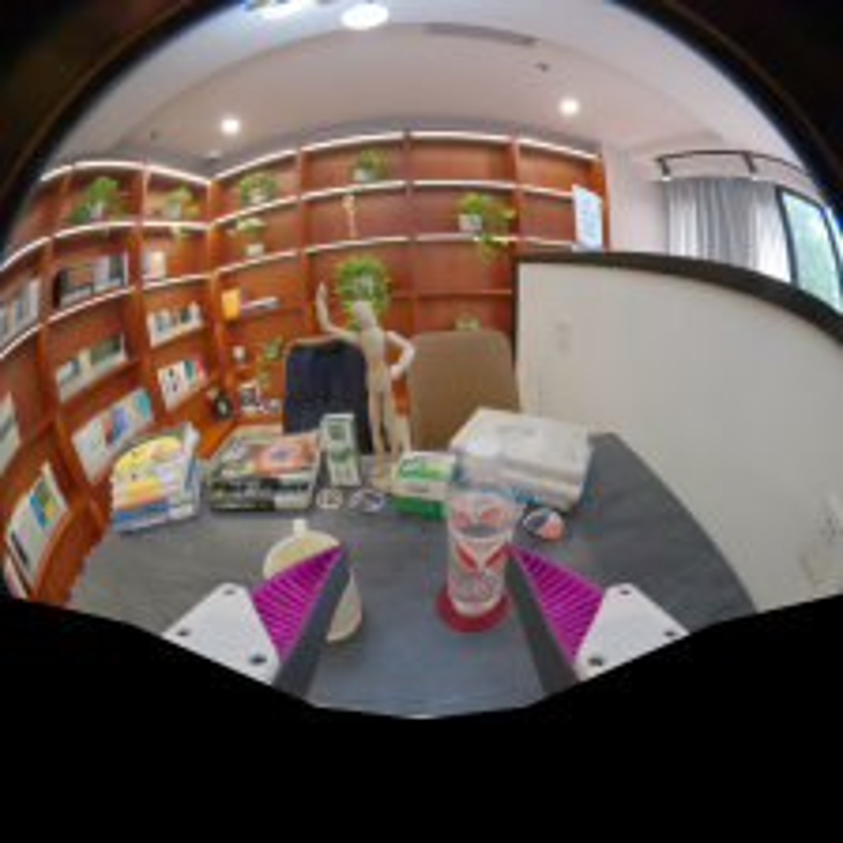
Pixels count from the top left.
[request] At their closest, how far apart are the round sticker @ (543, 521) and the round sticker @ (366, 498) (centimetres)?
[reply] roughly 23.6 centimetres
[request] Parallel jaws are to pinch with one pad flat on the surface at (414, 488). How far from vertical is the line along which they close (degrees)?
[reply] roughly 86 degrees
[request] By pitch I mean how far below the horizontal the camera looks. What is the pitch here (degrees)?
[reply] roughly 27 degrees
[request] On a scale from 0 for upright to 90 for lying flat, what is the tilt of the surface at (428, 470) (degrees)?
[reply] roughly 87 degrees
